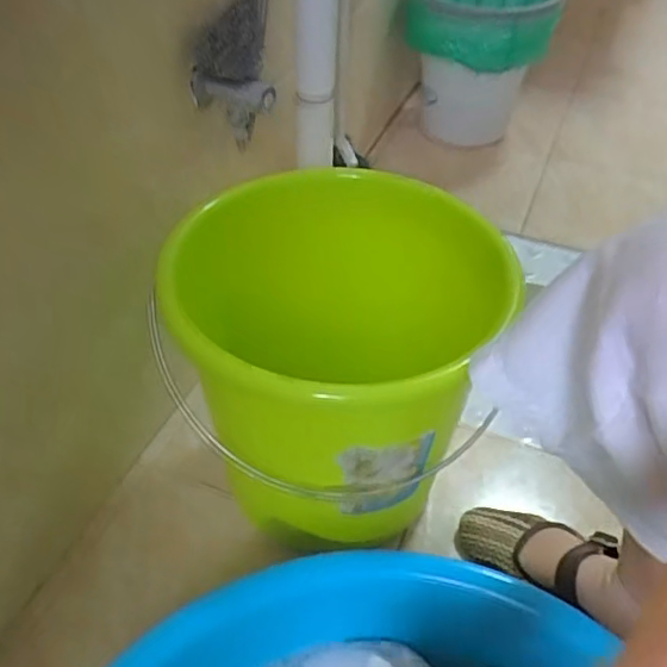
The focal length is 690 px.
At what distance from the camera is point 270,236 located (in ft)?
2.30

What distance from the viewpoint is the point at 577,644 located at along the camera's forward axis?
517 millimetres

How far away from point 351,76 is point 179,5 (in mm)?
622

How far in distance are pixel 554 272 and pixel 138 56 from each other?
29.82 inches

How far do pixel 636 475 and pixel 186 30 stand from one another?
1.778 ft

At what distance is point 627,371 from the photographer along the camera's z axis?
386mm

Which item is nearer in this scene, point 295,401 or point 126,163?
point 295,401

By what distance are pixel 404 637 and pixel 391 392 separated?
0.710 feet

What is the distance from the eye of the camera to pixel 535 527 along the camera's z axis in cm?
71.8

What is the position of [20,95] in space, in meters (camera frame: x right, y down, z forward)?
(-0.238, -0.181, 0.526)

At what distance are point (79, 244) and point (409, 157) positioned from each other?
31.65 inches

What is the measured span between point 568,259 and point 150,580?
80.7cm

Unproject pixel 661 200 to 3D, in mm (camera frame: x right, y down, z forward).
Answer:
(623, -252, 1312)

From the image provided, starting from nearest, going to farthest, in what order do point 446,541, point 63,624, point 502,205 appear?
point 63,624
point 446,541
point 502,205

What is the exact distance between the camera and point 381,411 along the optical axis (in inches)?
20.39

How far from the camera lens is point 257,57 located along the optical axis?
27.01 inches

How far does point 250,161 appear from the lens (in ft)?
3.04

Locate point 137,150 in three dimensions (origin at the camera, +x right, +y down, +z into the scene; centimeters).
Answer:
(-18.6, -17.4, 65.7)

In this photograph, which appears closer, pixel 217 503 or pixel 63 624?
pixel 63 624

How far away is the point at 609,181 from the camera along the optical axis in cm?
130.8

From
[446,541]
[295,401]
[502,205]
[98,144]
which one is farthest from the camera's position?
[502,205]

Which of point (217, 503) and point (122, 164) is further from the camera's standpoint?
point (217, 503)

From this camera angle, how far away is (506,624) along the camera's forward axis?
0.54 m
